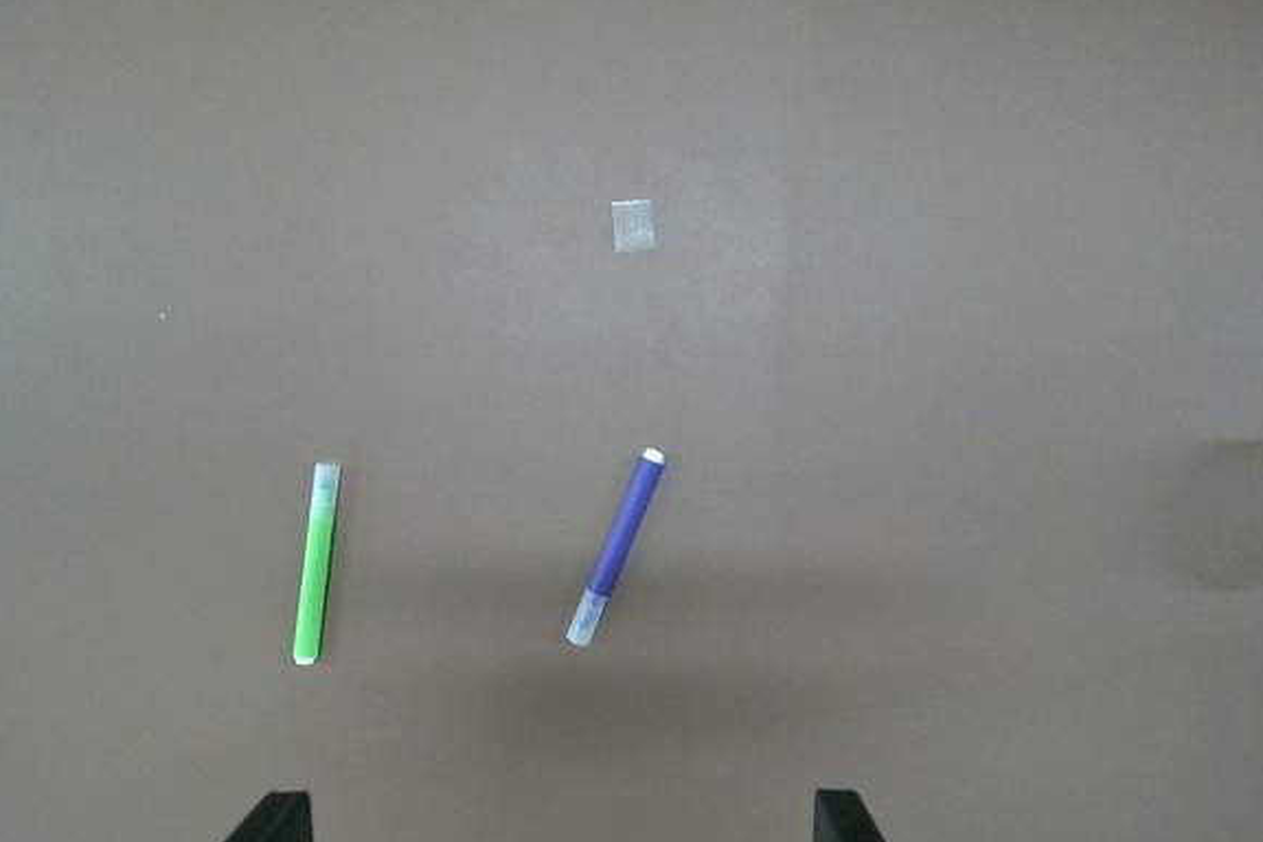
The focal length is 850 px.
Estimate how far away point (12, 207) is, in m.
0.533
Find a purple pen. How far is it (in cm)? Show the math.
Position in the image: (619, 540)
Edges: (577, 642), (656, 450)
Apparent size = sqrt((656 - 577)**2 + (642 - 450)**2) = 208 px
Actual size ~ 13.3 cm
Distance from the camera = focal length * actual size / apparent size = 850 * 13.3 / 208 = 54.4 cm
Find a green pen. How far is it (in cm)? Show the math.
Position in the image: (327, 474)
Edges: (305, 664), (328, 463)
Apparent size = sqrt((328 - 305)**2 + (664 - 463)**2) = 202 px
Actual size ~ 13.2 cm
Distance from the camera = focal length * actual size / apparent size = 850 * 13.2 / 202 = 55.5 cm
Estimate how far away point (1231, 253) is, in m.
0.499
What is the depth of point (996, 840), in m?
0.546
